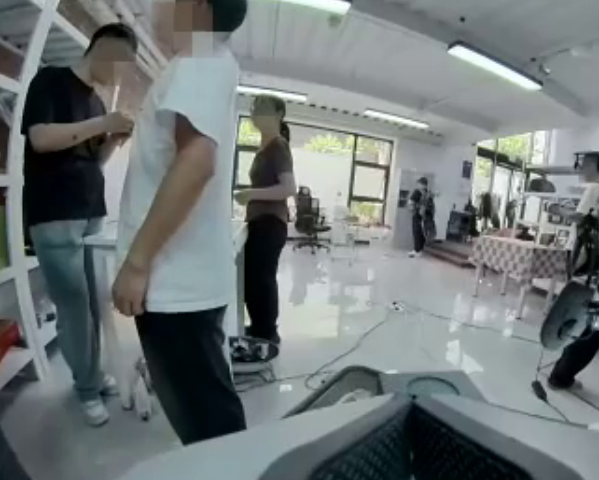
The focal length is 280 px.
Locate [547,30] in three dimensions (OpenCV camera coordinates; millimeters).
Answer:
(2044, -2051, 1578)

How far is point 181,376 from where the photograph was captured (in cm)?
65.2

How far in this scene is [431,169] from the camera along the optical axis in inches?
190.08

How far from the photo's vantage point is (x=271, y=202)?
1.627 meters

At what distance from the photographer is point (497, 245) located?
2.470 meters

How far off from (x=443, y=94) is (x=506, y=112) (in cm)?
115.7

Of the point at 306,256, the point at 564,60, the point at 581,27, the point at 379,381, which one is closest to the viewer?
the point at 379,381

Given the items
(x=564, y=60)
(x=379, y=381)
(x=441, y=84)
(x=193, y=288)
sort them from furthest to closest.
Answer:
(x=441, y=84)
(x=564, y=60)
(x=193, y=288)
(x=379, y=381)

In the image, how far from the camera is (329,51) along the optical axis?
10.889 feet

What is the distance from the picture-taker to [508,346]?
5.403ft

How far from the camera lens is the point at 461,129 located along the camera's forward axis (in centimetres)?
445.3

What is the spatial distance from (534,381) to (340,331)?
1.414m

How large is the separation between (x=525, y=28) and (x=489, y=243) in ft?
7.490

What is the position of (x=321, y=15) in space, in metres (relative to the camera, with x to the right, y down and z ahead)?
(0.064, -2.325, 2.594)

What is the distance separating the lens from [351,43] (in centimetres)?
301.2

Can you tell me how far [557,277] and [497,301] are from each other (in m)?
0.755

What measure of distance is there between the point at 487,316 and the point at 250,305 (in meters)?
2.155

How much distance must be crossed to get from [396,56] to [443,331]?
3243 mm

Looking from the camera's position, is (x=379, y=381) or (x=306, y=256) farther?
(x=306, y=256)

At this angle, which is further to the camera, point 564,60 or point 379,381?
point 564,60

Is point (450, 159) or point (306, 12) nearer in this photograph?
point (306, 12)

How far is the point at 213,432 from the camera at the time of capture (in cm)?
68.4

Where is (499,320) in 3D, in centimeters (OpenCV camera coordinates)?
(183.1, 77.3, 211.7)
